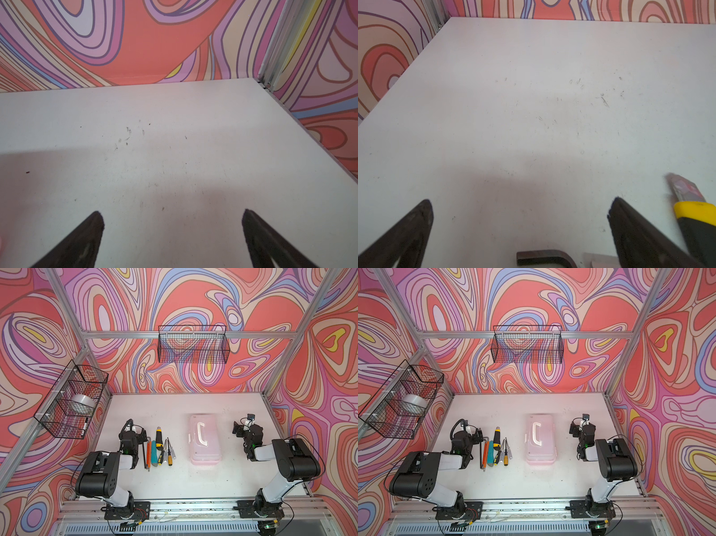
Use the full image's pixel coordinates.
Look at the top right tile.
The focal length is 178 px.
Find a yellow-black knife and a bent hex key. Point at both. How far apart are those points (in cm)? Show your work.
Yellow-black knife: pixel (701, 228), depth: about 13.2 cm
Bent hex key: pixel (550, 257), depth: about 13.2 cm
Offset across the image: about 11.4 cm
Depth offset = 13.2 - 13.2 = 0.0 cm
Straight-line distance = sqrt(offset across the image^2 + depth offset^2) = sqrt(11.4^2 + 0.0^2) = 11.4 cm
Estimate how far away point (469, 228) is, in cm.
15.2
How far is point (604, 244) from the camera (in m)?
0.140
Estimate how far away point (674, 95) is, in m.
0.229
